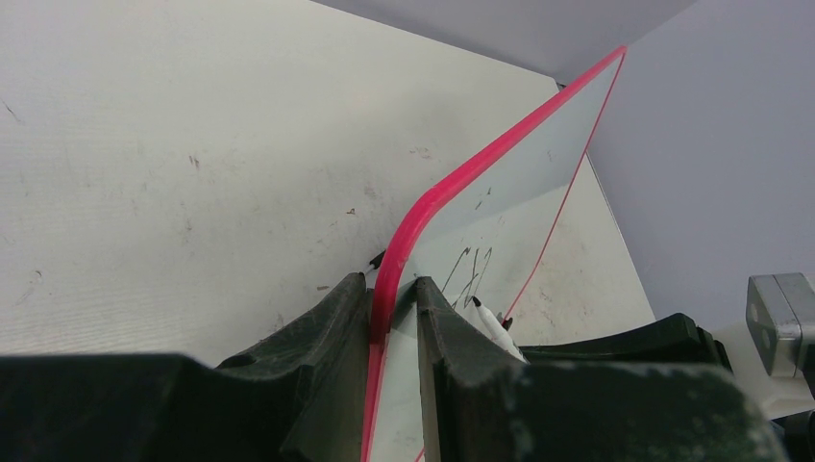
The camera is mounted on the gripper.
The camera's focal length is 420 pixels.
| end effector lateral offset to the pale glossy whiteboard at x=471, y=238 (cm) | right 3.4 |
| the pale glossy whiteboard at x=471, y=238 distance from viewpoint (cm) | 18.3 |
